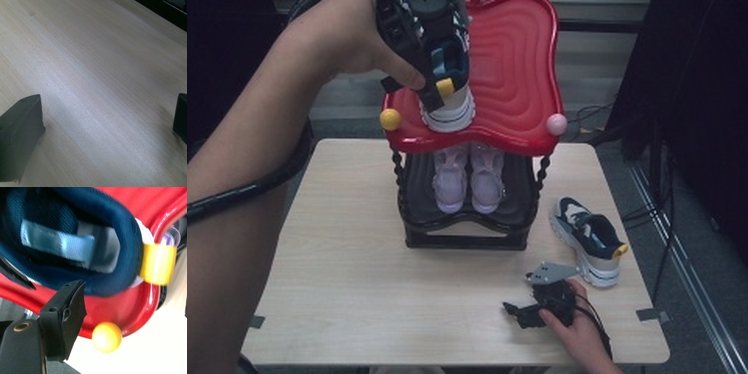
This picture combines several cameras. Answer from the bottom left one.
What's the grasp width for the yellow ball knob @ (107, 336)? ~30 millimetres
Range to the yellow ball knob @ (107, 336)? ~164 millimetres
